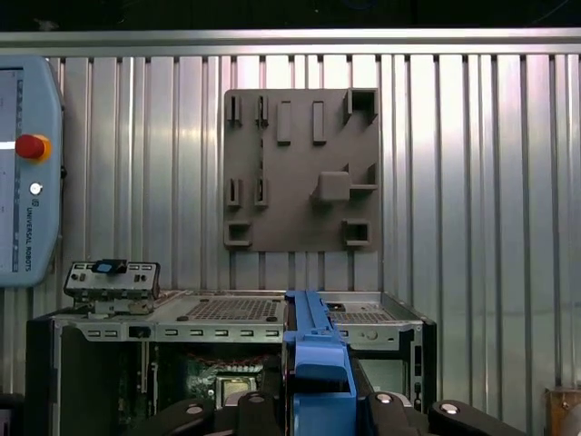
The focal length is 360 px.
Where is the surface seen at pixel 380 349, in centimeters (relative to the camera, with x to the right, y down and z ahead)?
(7.8, 11.0, 31.1)

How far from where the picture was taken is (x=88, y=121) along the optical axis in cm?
48.9

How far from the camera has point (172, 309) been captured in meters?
0.37

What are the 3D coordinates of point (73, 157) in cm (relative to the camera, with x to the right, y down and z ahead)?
(-29.9, -8.9, 48.8)

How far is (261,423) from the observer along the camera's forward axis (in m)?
0.10

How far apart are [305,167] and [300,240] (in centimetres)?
9.6

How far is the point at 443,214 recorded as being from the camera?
0.48 m

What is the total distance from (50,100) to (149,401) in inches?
15.20

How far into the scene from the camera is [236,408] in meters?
0.10

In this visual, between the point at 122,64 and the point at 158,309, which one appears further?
the point at 122,64

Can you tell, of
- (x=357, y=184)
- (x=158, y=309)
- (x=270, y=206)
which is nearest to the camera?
(x=158, y=309)

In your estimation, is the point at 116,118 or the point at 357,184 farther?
the point at 116,118

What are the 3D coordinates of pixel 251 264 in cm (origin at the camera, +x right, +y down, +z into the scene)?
(-5.3, 5.7, 48.2)

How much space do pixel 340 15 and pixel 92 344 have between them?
1.32m

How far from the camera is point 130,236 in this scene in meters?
0.48

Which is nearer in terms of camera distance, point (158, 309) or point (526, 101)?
point (158, 309)

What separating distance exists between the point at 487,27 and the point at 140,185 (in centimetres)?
52.2

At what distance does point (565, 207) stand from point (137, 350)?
60.3 cm

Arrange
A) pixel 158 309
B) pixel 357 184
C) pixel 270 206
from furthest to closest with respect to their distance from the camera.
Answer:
pixel 270 206, pixel 357 184, pixel 158 309

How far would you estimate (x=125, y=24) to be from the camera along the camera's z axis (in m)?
1.29

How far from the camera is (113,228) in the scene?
0.48m

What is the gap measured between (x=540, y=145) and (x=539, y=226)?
0.363 feet

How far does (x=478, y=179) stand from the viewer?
485mm
